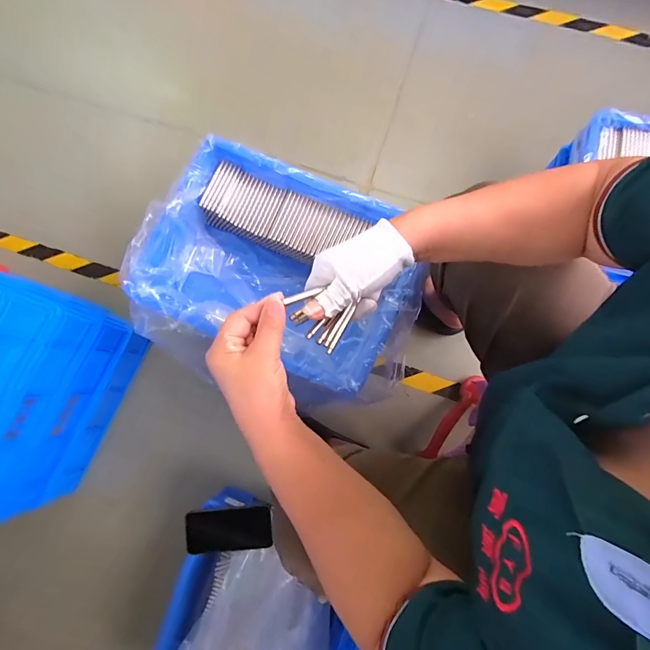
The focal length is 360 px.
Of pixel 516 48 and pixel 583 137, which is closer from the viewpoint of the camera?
pixel 583 137

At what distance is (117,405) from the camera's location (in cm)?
83.2

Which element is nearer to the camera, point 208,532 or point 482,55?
point 208,532

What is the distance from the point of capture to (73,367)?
2.185ft

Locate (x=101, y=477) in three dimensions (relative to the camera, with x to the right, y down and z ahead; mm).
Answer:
(-506, 345, 823)

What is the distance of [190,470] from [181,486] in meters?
0.040

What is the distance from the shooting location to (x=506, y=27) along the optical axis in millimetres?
1000

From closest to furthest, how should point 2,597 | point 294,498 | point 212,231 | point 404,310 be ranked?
point 294,498
point 404,310
point 212,231
point 2,597

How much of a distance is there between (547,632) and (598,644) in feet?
0.085

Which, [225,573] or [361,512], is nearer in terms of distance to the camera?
[361,512]

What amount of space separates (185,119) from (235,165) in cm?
73.2

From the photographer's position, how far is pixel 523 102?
1123mm

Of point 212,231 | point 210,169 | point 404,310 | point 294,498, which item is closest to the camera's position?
point 294,498

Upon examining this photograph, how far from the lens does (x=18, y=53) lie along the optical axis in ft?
3.029

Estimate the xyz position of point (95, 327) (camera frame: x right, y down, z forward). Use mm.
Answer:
(-428, 4, 678)

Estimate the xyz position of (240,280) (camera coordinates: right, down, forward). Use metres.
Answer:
(-0.156, -0.082, 0.674)

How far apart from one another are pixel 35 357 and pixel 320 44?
1151mm

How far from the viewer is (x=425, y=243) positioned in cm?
34.6

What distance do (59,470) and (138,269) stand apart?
0.496 meters

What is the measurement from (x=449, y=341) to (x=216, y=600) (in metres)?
0.691

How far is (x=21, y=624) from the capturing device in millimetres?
1077

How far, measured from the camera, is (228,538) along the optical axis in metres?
0.674

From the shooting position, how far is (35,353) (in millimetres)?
572
